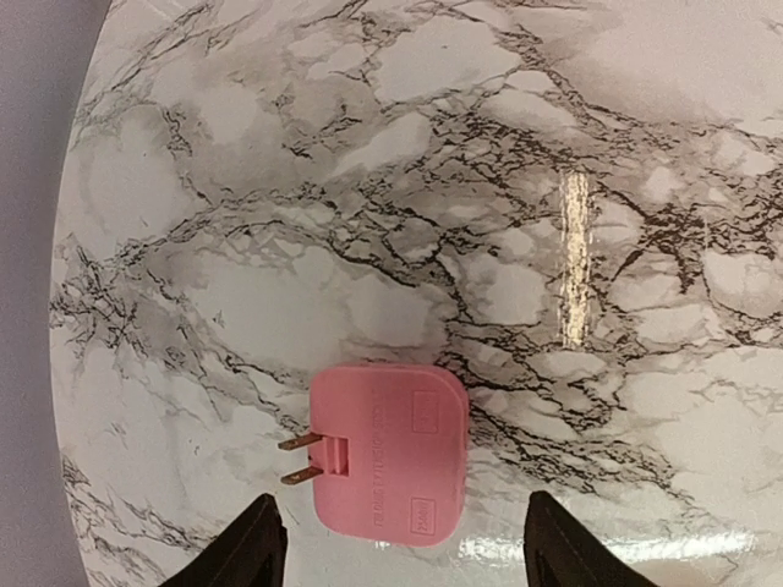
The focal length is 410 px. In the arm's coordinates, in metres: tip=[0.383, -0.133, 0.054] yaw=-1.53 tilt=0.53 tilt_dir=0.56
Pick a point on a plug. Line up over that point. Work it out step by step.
Plug: at (384, 440)
Where the gripper would land: (434, 466)
Offset right in the picture ≈ -0.017 m
Offset up in the picture ≈ 0.008 m
Picture right, in the arm's axes = (cos(yaw), sin(yaw)) = (cos(-1.53), sin(-1.53)) = (0.041, -0.999)
Picture up, in the arm's axes = (-sin(yaw), cos(yaw)) = (0.999, 0.041)
Move = offset right × picture right + offset up × picture up = -0.017 × (0.041, -0.999) + 0.008 × (0.999, 0.041) = (0.007, 0.017) m
Target = tip + move = (0.383, -0.133) + (0.007, 0.017) = (0.390, -0.116) m
Length of the move = √(0.007² + 0.017²) = 0.018 m
Lined up to begin with (within 0.02 m)? 0.018 < 0.02, so yes
